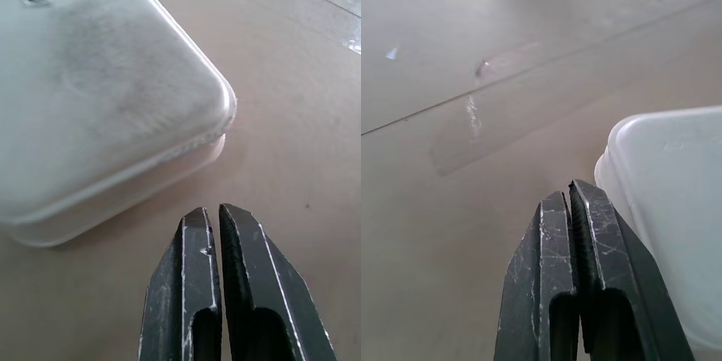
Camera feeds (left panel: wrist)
viewer distance to the surface at x=190, y=190 = 11.7 cm
viewer distance to the box near x=73, y=106 = 10.5 cm
viewer distance to the surface at x=116, y=80 = 11.0 cm
